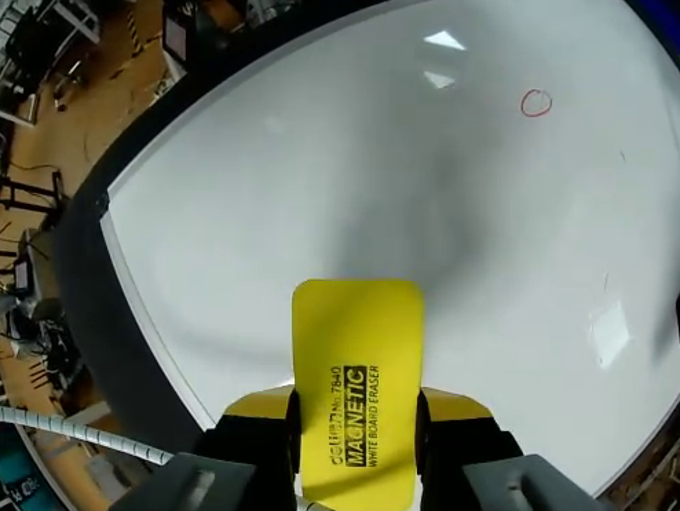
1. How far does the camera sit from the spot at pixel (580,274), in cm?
I'd estimate 16.7 cm.
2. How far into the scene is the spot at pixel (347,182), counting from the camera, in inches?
Estimated at 7.4 in.
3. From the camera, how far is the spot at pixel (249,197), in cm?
The depth is 19.4 cm.
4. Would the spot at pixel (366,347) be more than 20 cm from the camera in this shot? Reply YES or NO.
NO.
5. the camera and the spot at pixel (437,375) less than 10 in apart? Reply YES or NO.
YES.
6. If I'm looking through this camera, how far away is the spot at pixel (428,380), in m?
Depth: 0.177 m.
